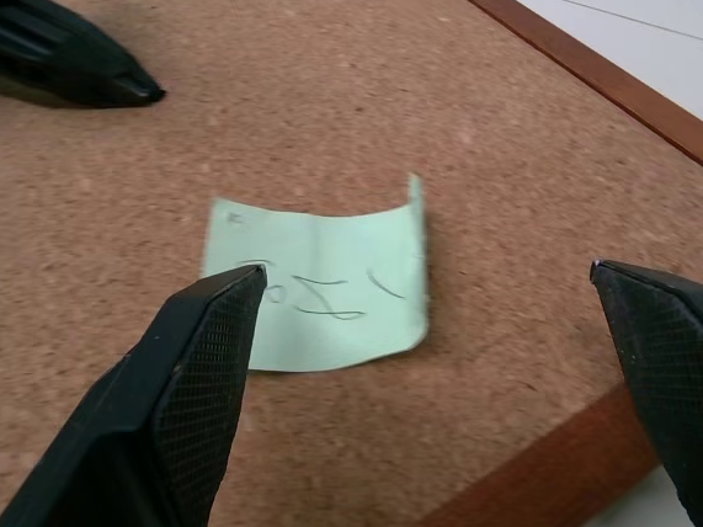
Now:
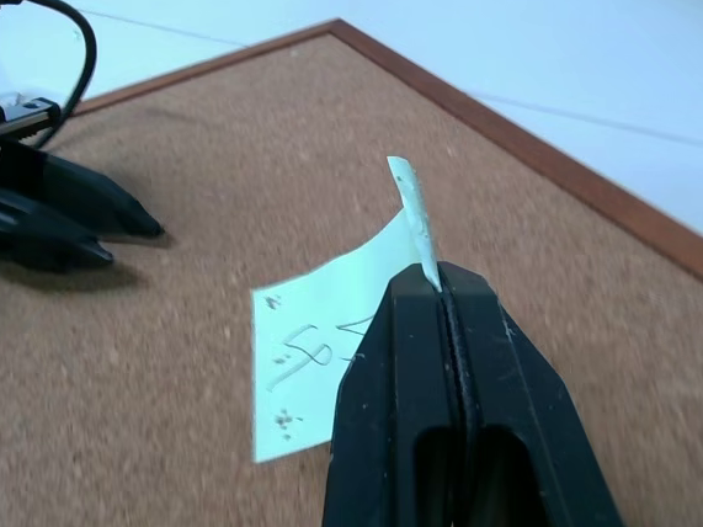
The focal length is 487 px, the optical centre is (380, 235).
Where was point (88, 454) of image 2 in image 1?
[61, 267]
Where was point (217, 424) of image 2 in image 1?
[195, 246]
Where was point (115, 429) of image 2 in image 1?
[88, 246]
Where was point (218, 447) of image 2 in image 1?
[196, 266]
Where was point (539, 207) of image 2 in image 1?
[529, 76]
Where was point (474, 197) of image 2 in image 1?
[465, 62]
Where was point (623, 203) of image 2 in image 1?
[612, 78]
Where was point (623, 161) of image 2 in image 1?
[615, 45]
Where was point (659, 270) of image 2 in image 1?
[640, 138]
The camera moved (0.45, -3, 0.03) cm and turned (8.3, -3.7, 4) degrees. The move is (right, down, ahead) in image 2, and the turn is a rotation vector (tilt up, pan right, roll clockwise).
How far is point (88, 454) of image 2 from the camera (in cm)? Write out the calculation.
In image 1: (61, 267)
Lens distortion: small
With the camera's turn undone = (61, 267) rotated by (-8.3, 3.7, -4) degrees = (103, 357)
Parallax in y = 357 - 454 = -97 px
Pixels from centre = 357 - 235 = 122 px
Depth = (focal length * move down - pixels from centre * move ahead) / parallax = (487 * (-3) - 122 * 0.03) / (-97) = (-1461 - 3.66) / (-97) = -1464.66 / (-97) = 15.1 cm
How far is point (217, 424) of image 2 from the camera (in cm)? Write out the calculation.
In image 1: (195, 246)
Lens distortion: small
With the camera's turn undone = (195, 246) rotated by (-8.3, 3.7, -4) degrees = (231, 328)
Parallax in y = 328 - 424 = -96 px
Pixels from centre = 328 - 235 = 93 px
Depth = (focal length * move down - pixels from centre * move ahead) / parallax = (487 * (-3) - 93 * 0.03) / (-96) = (-1461 - 2.79) / (-96) = -1463.79 / (-96) = 15.2 cm
